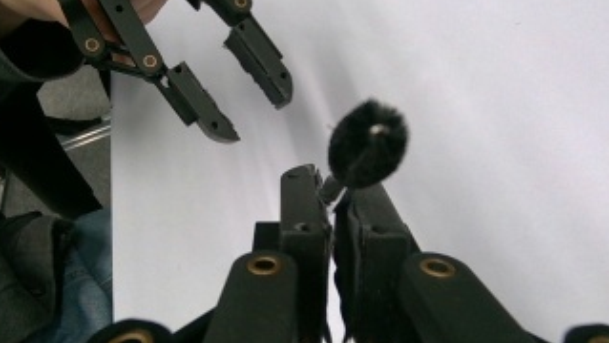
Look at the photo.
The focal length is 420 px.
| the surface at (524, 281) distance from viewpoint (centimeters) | 20.3 |
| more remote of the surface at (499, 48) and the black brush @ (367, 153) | surface at (499, 48) |
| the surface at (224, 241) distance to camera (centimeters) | 25.4 |
